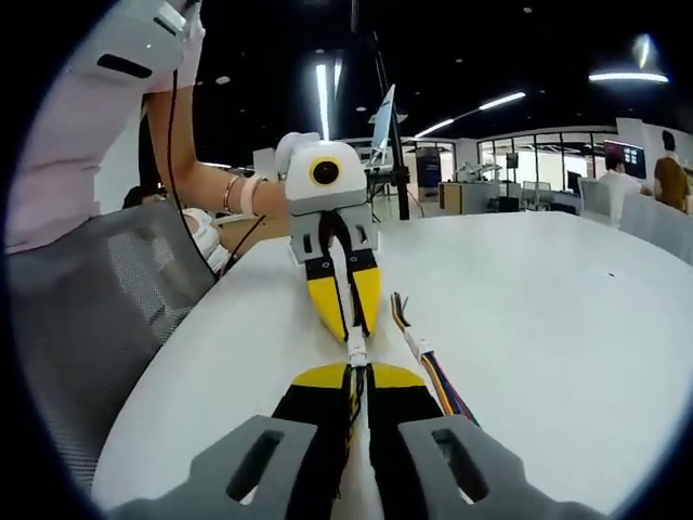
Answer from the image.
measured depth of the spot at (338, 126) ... 4840 millimeters
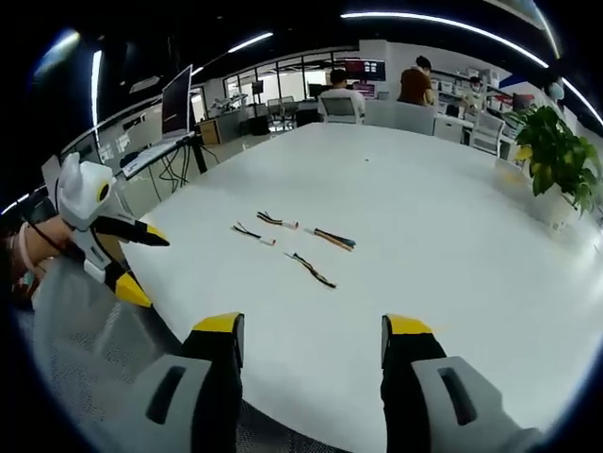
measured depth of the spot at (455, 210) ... 321 millimeters
